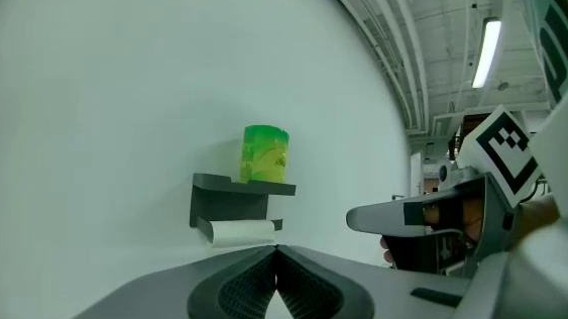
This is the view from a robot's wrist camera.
1. Do you know how wide the green roll located at (264, 148) is?
a) 15 cm
b) 8 cm
b) 8 cm
2. Find the distance between the grey holder located at (220, 199) and the camera.
a) 43 cm
b) 28 cm
c) 12 cm
d) 18 cm
b) 28 cm
